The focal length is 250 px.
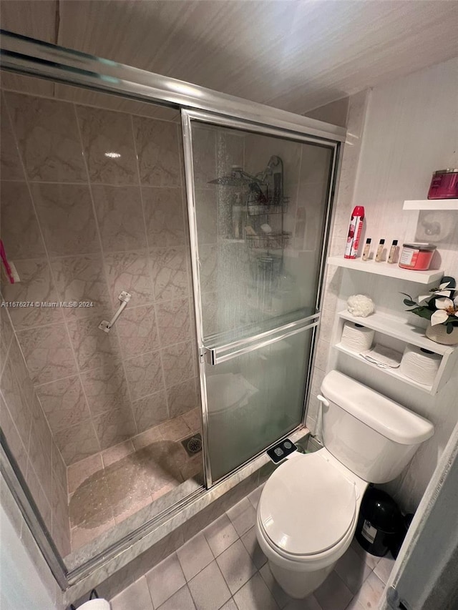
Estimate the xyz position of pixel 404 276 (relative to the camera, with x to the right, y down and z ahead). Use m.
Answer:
(0.66, -0.11, 0.93)

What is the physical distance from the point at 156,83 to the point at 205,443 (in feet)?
4.65

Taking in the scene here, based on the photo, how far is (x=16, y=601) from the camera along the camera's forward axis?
528 mm

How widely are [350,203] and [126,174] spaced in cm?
118

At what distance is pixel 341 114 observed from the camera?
1.14m

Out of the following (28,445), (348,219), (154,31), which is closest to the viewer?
(154,31)

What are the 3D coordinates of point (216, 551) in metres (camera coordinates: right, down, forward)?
(-0.06, 1.27, 1.26)

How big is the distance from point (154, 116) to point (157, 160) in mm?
204

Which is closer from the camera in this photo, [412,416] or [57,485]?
[412,416]

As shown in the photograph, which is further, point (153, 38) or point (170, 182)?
point (170, 182)

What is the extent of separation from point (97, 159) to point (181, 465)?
6.20 feet

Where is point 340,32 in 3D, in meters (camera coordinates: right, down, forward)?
(0.32, -0.78, 0.71)

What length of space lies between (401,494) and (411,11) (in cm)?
189

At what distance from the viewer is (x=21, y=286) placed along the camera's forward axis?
1224mm

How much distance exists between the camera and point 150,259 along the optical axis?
5.11ft

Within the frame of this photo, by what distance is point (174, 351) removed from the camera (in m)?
1.85

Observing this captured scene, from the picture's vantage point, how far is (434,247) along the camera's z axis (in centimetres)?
95

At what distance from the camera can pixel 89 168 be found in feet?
4.12

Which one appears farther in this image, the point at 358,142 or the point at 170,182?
the point at 170,182

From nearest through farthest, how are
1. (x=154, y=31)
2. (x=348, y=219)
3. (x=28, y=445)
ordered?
(x=154, y=31)
(x=28, y=445)
(x=348, y=219)

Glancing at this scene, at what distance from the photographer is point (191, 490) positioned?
51.7 inches

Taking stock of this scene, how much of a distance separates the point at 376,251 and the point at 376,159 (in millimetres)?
394

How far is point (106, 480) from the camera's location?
5.12ft
